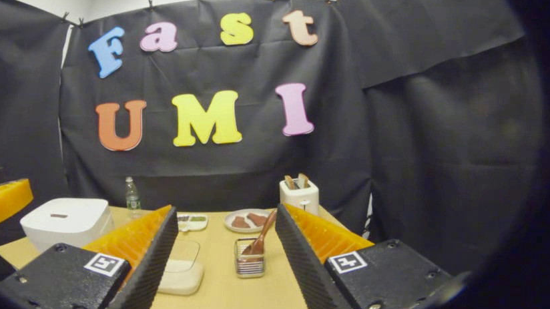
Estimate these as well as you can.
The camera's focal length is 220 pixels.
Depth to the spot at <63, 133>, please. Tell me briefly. 712 mm.
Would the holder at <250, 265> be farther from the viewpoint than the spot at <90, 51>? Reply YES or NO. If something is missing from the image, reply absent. NO
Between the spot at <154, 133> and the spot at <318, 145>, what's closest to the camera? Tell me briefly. Should be the spot at <154, 133>.
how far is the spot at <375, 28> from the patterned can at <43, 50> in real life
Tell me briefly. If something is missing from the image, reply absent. absent
